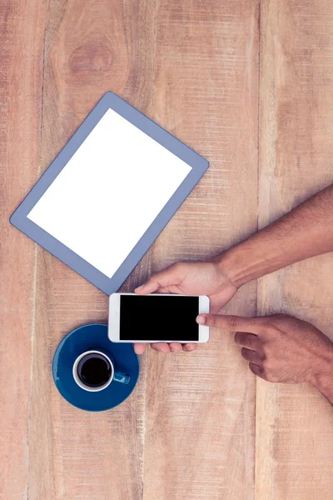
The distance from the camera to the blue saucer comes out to 101.9 centimetres.
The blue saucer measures 12.5 centimetres across.
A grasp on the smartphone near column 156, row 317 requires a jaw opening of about 6.6 centimetres.
